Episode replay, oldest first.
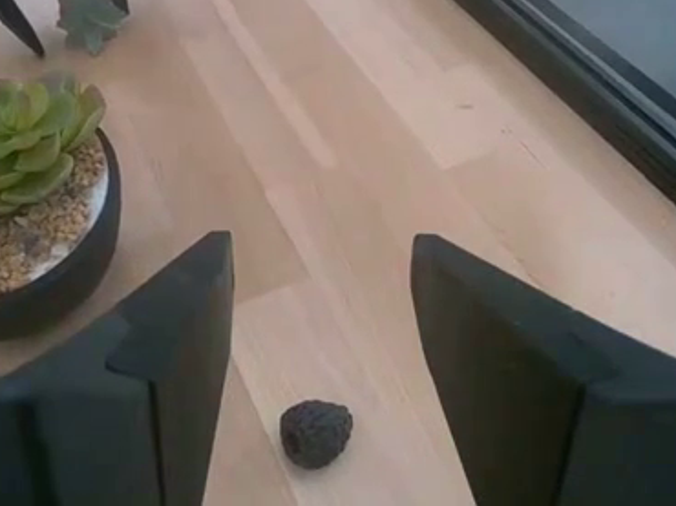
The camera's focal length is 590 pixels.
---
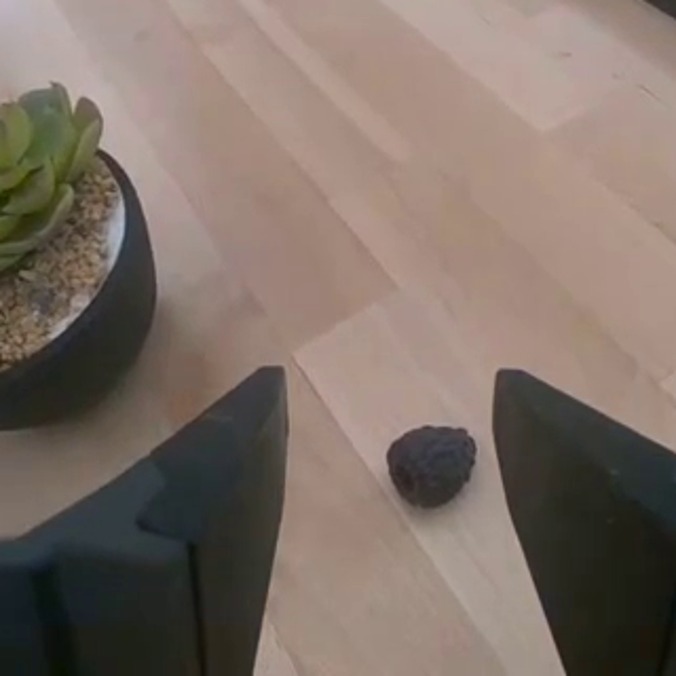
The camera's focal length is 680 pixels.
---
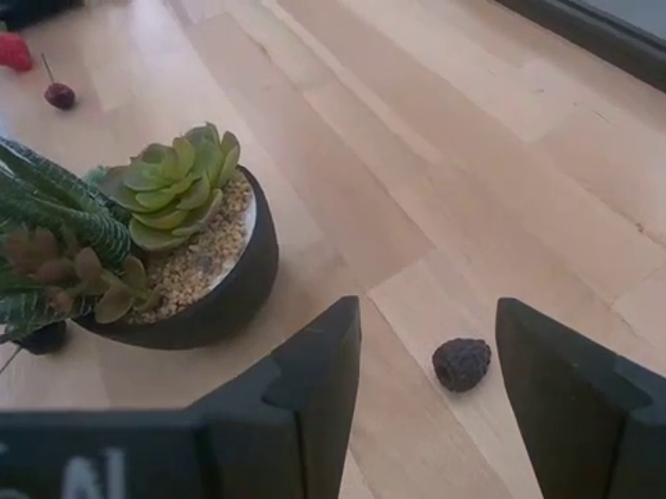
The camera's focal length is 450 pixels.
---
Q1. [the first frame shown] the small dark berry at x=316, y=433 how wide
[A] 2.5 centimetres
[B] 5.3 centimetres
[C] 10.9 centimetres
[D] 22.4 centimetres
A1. [A] 2.5 centimetres

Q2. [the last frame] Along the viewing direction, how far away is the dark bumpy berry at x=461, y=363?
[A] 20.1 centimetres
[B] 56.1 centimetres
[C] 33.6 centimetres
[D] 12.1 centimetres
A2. [A] 20.1 centimetres

